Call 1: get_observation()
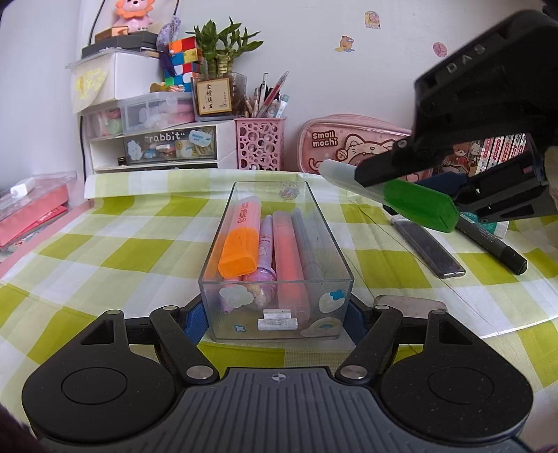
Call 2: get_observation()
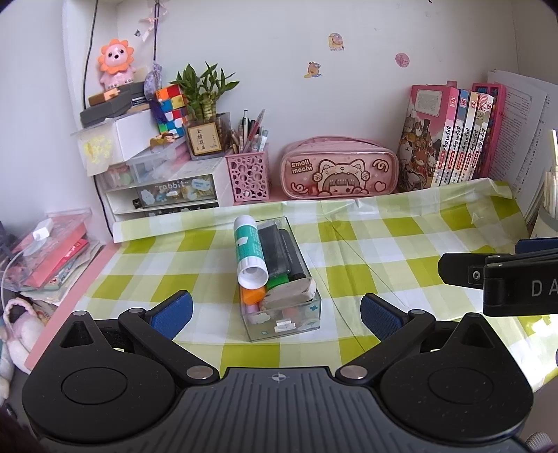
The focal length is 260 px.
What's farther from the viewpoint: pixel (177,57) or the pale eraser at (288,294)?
Measured from the camera, the farther of pixel (177,57) and the pale eraser at (288,294) is pixel (177,57).
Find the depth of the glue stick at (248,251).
In camera coordinates, the glue stick at (248,251) has a depth of 261 millimeters.
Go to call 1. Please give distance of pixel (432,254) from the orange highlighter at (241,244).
A straight line from pixel (432,254) to the orange highlighter at (241,244) would be 173 millimeters long.
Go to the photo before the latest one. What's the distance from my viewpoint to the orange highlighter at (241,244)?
The camera sees the orange highlighter at (241,244) at a depth of 167 millimeters.
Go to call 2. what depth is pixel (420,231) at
The depth at pixel (420,231) is 373 millimeters.
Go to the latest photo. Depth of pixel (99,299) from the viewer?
Pixel (99,299) has a depth from the camera of 307 millimeters.
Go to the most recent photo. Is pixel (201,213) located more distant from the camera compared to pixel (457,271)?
yes
